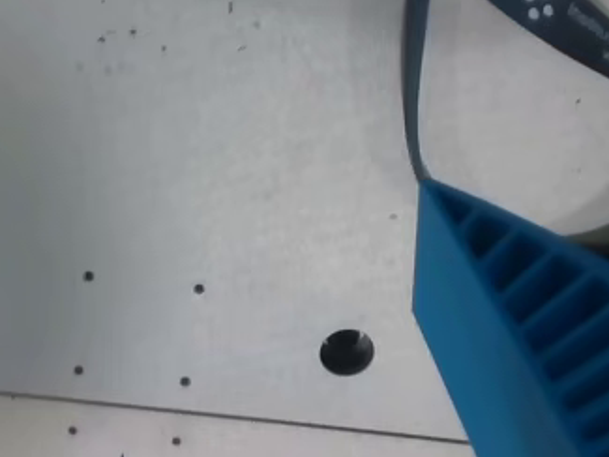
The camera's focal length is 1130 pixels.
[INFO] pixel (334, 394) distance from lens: 39 centimetres
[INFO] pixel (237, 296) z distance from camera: 37 centimetres
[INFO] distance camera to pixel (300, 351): 38 centimetres
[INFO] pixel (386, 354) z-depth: 39 centimetres
